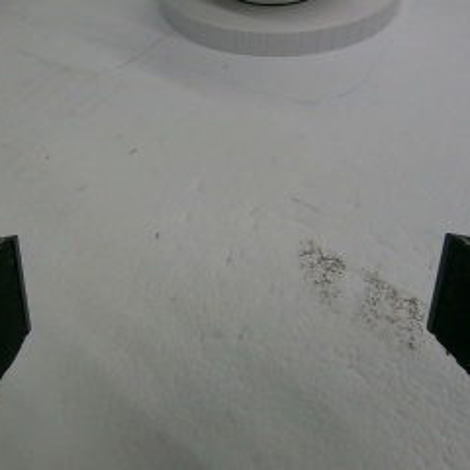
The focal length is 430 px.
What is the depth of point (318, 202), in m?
0.186
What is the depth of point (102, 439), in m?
0.134
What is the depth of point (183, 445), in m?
0.132
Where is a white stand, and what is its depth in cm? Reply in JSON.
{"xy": [269, 28], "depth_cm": 25.2}
